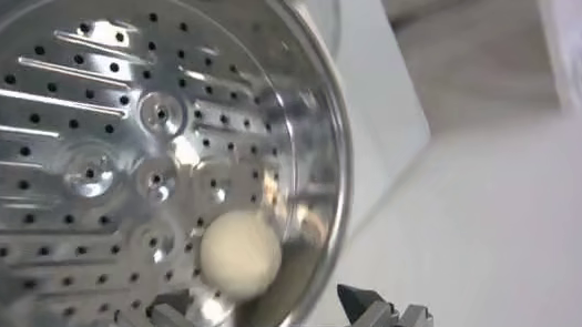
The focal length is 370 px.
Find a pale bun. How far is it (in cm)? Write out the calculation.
Pixel: (241, 254)
Edge pixels: (240, 210), (240, 302)
Size in the image = 302 - 210 = 92 px
Real size ≈ 7.9 cm
Depth = focal length · real size / size in the image = 370 · 7.9 / 92 = 31.8 cm
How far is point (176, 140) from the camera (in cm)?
30.3
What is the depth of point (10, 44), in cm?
23.1
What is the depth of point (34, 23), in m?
0.236
